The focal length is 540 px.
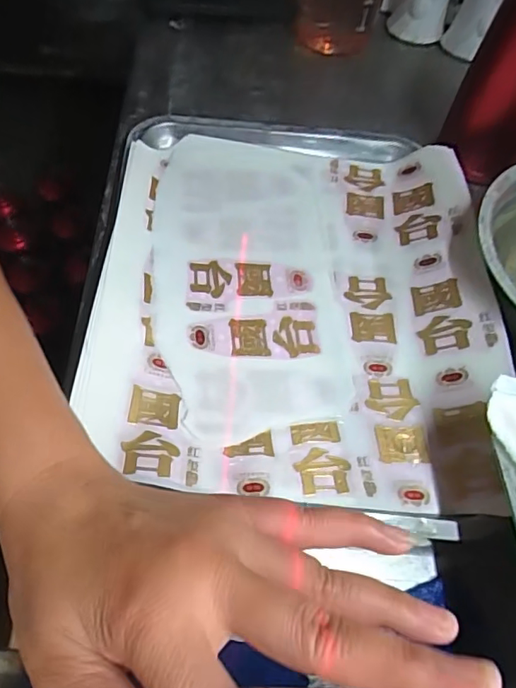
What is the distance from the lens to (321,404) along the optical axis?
0.356 m

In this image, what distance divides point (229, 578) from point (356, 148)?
423 millimetres

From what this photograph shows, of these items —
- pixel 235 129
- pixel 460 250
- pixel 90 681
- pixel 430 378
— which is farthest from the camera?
pixel 235 129

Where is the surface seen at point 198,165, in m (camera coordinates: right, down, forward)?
(-0.055, -0.146, 0.470)

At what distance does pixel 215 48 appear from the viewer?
0.619m

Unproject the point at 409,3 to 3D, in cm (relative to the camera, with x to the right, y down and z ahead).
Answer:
(15.2, -35.2, 63.7)

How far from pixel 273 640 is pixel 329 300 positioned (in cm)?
28.2

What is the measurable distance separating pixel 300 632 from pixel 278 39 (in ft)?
2.076

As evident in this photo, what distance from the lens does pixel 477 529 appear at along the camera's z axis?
30.9cm

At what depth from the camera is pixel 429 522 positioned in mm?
306

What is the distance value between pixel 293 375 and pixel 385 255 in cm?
13.6

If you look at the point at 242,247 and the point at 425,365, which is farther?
the point at 242,247

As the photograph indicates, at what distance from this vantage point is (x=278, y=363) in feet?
1.210

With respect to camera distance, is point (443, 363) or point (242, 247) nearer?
point (443, 363)

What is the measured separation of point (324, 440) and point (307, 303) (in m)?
0.108

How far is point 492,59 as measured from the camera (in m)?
0.485

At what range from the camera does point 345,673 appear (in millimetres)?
154

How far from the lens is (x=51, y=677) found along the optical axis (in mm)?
153

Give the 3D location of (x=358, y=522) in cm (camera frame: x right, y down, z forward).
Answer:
(3.7, 7.1, 20.8)

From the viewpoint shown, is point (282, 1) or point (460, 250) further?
point (282, 1)

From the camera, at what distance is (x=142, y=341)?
1.155 ft

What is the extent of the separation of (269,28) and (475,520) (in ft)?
1.898

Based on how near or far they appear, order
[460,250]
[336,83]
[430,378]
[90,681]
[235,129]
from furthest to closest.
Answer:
[336,83] > [235,129] > [460,250] > [430,378] > [90,681]
